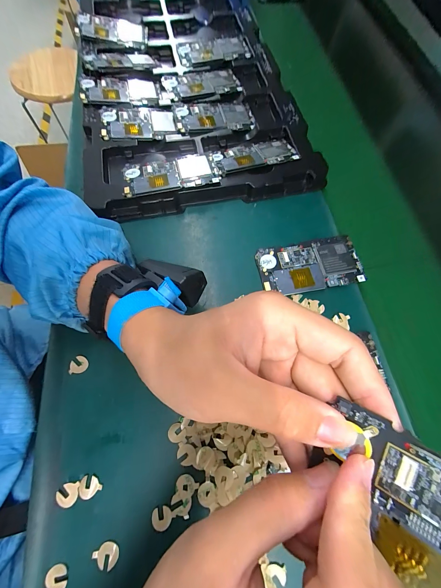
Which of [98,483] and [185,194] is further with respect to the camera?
[185,194]

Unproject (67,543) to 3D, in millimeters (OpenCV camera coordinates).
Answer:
(-128, 209, 202)

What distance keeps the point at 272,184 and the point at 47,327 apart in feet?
1.37

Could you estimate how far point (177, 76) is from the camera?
0.41m

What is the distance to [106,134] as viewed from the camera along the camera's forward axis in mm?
350

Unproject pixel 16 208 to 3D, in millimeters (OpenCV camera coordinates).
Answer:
(-197, -83, 234)

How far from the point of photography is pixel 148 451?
0.23 meters

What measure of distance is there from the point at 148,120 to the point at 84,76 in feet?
0.42

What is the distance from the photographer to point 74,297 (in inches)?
8.10

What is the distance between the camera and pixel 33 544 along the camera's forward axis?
20.1cm

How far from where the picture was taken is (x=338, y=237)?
1.015 ft

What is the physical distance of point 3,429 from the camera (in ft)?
0.89

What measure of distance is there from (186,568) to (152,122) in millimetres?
476

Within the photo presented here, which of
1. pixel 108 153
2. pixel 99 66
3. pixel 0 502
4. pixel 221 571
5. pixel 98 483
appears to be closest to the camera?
pixel 221 571

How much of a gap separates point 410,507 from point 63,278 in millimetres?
254

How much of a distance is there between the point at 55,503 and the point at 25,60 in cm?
128.6

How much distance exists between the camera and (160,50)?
1.411 ft

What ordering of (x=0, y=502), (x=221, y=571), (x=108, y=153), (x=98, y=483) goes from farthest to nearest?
(x=108, y=153), (x=0, y=502), (x=98, y=483), (x=221, y=571)

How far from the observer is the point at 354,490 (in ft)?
0.32

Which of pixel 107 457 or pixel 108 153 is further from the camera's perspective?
pixel 108 153

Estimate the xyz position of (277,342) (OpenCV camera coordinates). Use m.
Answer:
(0.030, 0.025, 0.126)

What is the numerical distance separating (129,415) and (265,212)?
29.1 cm

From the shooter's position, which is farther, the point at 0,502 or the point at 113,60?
the point at 113,60
